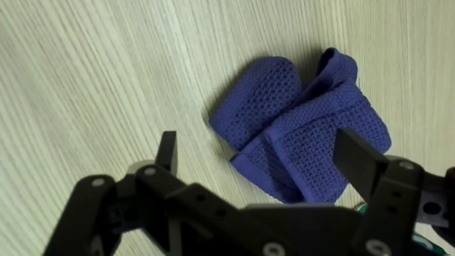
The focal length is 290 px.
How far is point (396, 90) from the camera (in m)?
0.376
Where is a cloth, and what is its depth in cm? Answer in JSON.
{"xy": [281, 136], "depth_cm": 25.0}
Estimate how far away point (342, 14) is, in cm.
30.0
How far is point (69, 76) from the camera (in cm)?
20.6
